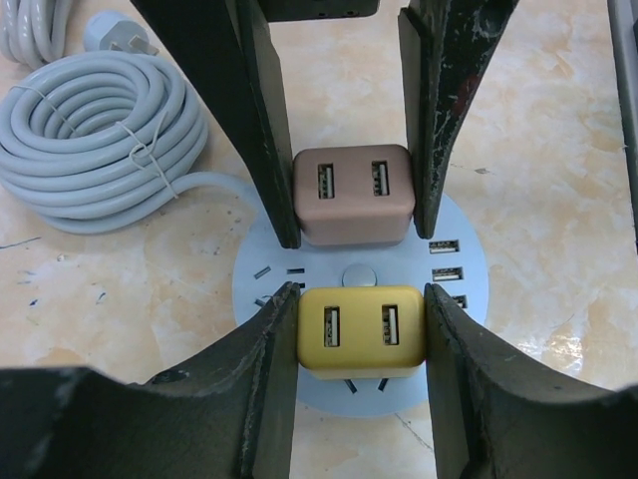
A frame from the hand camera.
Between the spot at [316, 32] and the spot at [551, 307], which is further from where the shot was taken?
the spot at [316, 32]
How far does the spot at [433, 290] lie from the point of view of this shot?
0.133 metres
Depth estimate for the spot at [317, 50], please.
0.298 metres
